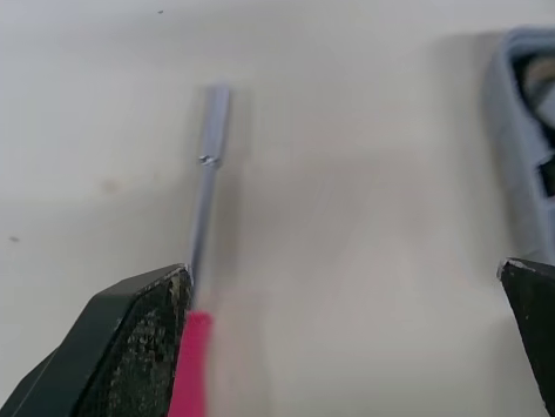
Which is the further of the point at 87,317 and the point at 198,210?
the point at 198,210

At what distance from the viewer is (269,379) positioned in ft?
0.479

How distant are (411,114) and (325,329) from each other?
0.289 feet

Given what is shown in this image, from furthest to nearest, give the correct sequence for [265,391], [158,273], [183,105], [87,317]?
[183,105]
[265,391]
[158,273]
[87,317]

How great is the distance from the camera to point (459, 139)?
0.564ft

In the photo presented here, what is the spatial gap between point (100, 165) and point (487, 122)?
146mm

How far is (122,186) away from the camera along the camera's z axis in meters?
0.167

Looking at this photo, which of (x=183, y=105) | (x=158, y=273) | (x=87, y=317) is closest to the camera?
(x=87, y=317)

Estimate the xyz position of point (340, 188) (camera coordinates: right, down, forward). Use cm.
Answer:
(2.4, -0.7, 16.8)

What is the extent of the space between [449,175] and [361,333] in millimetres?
67

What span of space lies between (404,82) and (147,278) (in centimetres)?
13.5

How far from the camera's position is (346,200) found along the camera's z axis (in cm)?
16.7

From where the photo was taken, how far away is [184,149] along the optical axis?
0.565 feet

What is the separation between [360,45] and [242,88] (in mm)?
52

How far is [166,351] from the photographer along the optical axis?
0.085m

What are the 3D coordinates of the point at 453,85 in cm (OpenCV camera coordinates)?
(7.0, -4.9, 17.9)

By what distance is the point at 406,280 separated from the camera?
156mm

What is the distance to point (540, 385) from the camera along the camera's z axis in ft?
0.266

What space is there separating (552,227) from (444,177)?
4.1 cm

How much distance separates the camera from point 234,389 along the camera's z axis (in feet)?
0.476

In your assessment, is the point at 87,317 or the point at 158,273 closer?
the point at 87,317

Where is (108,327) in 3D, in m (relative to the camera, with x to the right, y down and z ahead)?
(-0.025, 0.017, 0.068)
